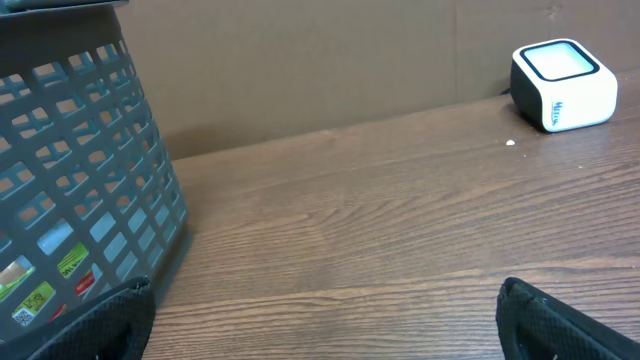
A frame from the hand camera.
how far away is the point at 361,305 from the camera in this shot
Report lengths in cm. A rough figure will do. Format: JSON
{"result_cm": 28}
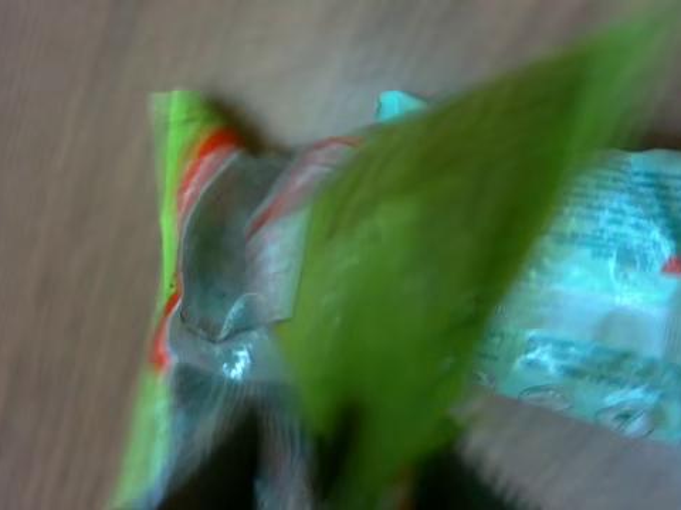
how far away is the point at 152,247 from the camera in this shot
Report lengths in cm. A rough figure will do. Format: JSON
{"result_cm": 18}
